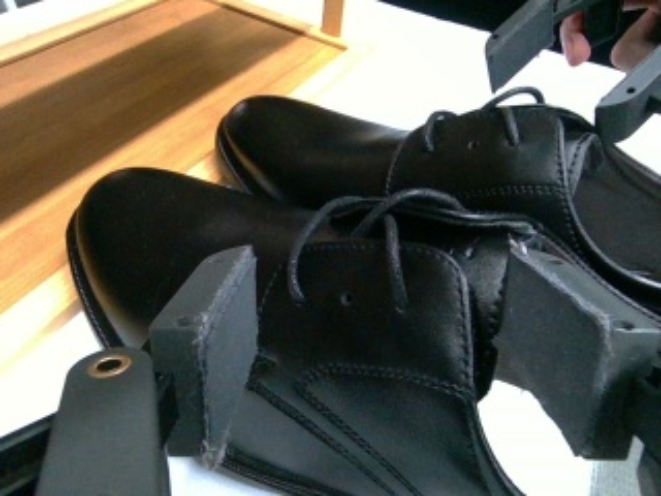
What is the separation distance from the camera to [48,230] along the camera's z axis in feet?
0.795

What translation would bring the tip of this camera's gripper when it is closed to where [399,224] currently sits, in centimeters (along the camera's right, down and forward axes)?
(1.0, -1.5, 2.9)

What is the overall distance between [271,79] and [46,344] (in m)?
0.251

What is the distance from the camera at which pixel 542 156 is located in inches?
6.04

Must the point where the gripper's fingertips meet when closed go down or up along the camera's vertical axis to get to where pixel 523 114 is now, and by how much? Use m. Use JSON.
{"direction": "up", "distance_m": 0.058}

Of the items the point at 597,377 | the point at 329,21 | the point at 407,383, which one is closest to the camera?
the point at 597,377

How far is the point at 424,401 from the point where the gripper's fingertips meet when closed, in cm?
3.5

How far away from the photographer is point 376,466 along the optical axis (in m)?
0.131

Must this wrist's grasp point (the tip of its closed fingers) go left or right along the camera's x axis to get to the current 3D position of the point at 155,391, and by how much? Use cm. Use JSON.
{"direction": "left", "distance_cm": 3.6}

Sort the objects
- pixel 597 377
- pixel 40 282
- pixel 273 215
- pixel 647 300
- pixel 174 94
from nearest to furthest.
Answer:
1. pixel 597 377
2. pixel 647 300
3. pixel 273 215
4. pixel 40 282
5. pixel 174 94

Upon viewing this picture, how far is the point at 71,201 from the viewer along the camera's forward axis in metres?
0.257

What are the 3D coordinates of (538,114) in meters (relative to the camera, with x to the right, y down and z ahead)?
(0.077, -0.050, 0.164)

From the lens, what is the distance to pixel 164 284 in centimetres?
17.2

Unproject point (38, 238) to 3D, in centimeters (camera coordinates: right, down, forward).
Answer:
(-15.4, -0.5, 23.9)

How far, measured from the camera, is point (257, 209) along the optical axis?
180mm

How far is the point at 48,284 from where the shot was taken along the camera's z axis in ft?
0.722

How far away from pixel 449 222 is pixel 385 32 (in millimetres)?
379

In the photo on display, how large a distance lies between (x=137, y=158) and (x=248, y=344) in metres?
0.235

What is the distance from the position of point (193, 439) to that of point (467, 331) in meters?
0.062

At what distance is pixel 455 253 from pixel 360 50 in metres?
0.335

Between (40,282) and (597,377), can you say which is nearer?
(597,377)

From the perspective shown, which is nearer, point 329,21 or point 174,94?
point 174,94

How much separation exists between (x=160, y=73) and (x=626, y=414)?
372 millimetres

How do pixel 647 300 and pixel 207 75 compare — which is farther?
pixel 207 75

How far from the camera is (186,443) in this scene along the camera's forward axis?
70mm

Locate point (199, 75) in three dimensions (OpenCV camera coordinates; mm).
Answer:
(-103, -136, 355)

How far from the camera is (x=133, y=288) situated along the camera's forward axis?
177mm
